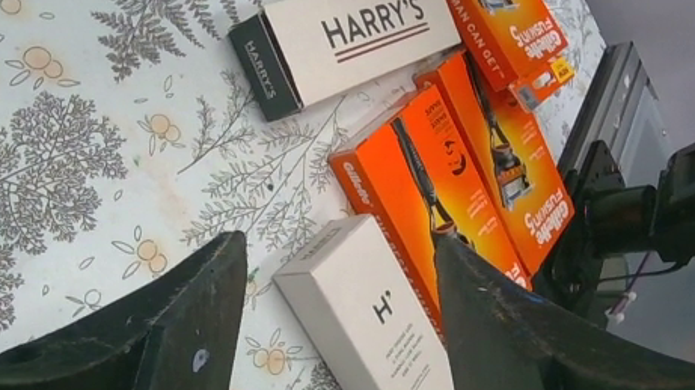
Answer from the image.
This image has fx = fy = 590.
Compared with the jaws, is the orange box at (502, 137) on the left or the right? -> right
Quick check: fingertips to the white box at (352, 298), along the approach axis, how far, in centimeters? -> 6.5 centimeters
Is the slim box at (312, 47) leftward or rightward of the gripper? -> left
What's the approach-axis offset to the slim box at (312, 47) from the fingertips, in centimeters? -> 17.3 centimeters
How far must the end effector move forward until its tips are level with the orange box at (502, 137), in centimeters? -> 23.6 centimeters
